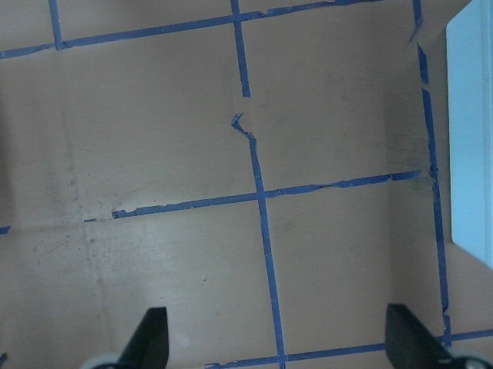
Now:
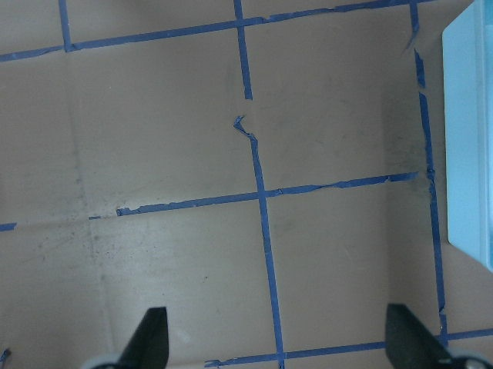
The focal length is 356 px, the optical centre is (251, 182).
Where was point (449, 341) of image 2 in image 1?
[453, 342]
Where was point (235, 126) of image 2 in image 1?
[233, 125]
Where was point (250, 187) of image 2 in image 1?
[249, 187]
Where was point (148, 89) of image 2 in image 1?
[142, 88]
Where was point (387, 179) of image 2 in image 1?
[390, 178]
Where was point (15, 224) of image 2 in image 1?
[8, 228]
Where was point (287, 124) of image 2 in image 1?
[286, 122]
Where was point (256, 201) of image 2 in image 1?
[255, 201]
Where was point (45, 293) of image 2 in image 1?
[41, 297]
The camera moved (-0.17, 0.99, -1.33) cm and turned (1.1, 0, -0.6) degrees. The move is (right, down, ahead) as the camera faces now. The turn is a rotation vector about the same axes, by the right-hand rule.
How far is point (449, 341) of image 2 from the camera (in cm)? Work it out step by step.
In image 1: (453, 342)
Lens distortion: small
With the camera's turn undone = (453, 342) rotated by (-1.1, 0, 0.6) degrees = (453, 352)
Disparity in y = 352 − 341 = 11 px
Pixels from centre = 352 − 182 = 170 px
Depth = (focal length × move down − pixels from centre × move ahead) ÷ disparity = (356 × 0.99 − 170 × (-1.33)) ÷ 11 = (352.44 − (-226.1)) ÷ 11 = 578.54 ÷ 11 = 52.6 cm
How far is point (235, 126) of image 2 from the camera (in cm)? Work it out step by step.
In image 1: (233, 125)
Lens distortion: small
With the camera's turn undone = (233, 125) rotated by (-1.1, 0, 0.6) degrees = (234, 132)
Disparity in y = 132 − 126 = 6 px, too small to triangulate
Estimated depth ≈ 50.1 cm
